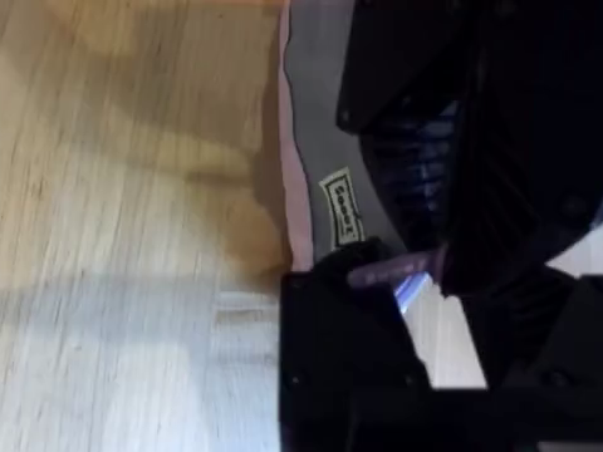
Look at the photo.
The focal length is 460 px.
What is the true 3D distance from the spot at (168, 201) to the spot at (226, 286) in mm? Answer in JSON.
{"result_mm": 59}
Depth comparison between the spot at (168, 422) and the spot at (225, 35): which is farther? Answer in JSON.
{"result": "spot at (225, 35)"}
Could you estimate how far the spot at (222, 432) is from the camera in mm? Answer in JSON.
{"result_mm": 247}
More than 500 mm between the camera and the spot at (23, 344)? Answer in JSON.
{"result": false}
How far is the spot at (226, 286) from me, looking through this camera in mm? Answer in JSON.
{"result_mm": 263}
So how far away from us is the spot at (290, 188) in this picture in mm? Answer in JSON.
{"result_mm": 236}
